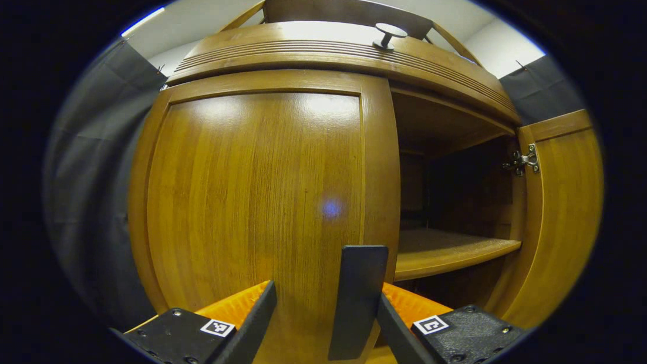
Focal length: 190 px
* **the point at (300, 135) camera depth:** 6.2 in.
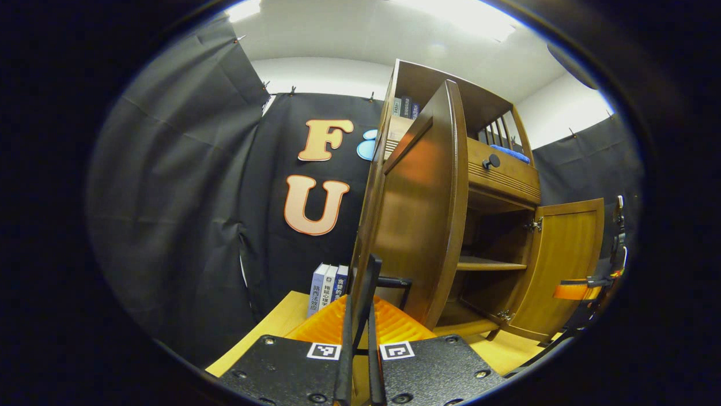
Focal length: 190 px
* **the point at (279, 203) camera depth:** 32.2 in.
